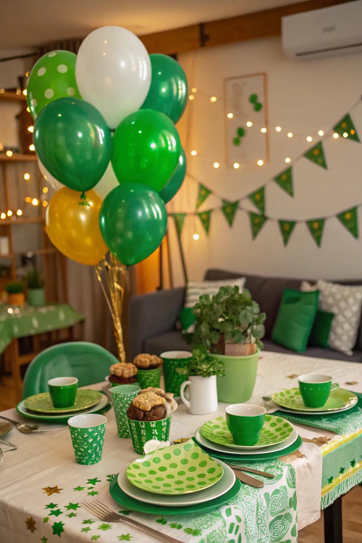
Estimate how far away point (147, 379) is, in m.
1.446
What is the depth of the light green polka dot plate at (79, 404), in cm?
147.4
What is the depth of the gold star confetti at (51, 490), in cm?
102.1
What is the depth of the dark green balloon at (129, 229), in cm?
165.2
